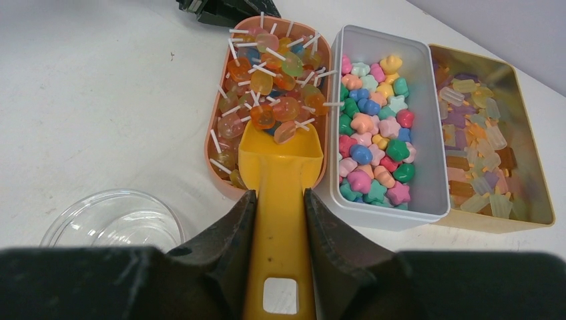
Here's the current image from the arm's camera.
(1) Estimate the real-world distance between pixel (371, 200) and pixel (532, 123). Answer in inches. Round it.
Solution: 11 inches
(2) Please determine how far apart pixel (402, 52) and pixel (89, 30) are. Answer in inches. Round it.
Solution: 13 inches
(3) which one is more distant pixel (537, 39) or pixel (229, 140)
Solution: Pixel (537, 39)
